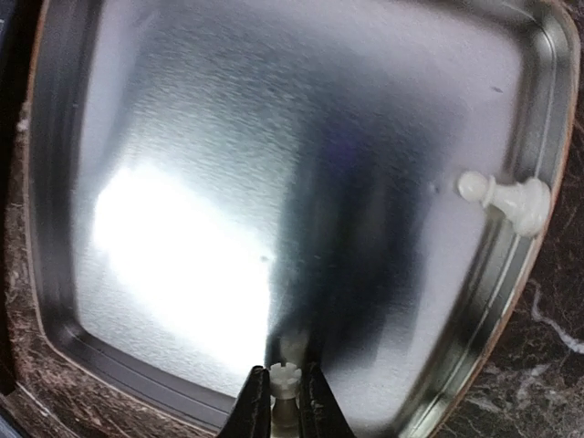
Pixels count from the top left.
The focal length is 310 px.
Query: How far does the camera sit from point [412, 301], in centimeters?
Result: 8.7 cm
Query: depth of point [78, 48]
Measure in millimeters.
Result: 88 mm
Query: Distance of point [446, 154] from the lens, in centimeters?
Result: 7.6 cm
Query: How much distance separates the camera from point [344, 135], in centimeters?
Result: 8.0 cm
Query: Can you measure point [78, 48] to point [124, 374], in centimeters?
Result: 13.7 cm
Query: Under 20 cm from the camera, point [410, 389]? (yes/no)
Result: Yes
